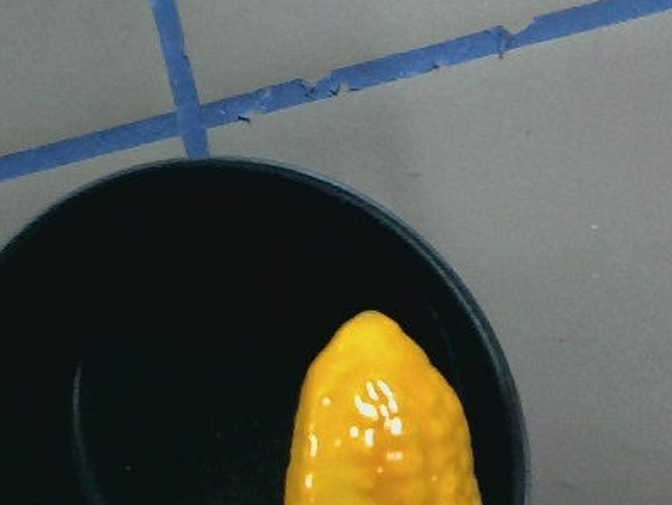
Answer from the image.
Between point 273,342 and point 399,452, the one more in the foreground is point 399,452.
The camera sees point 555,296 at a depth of thirty centimetres.
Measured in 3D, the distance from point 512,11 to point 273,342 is sixteen centimetres.
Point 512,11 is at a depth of thirty centimetres.
